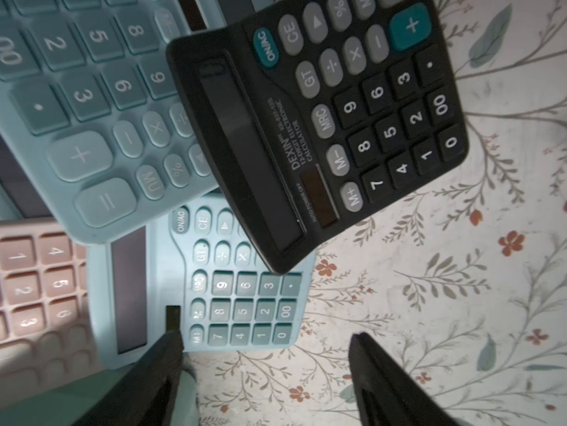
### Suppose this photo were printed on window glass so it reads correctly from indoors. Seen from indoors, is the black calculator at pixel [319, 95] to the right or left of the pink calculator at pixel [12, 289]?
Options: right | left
right

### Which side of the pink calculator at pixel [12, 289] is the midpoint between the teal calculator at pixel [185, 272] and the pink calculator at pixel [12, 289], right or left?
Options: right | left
right

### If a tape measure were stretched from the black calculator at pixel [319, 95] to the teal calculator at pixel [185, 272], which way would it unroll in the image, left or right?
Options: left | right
left

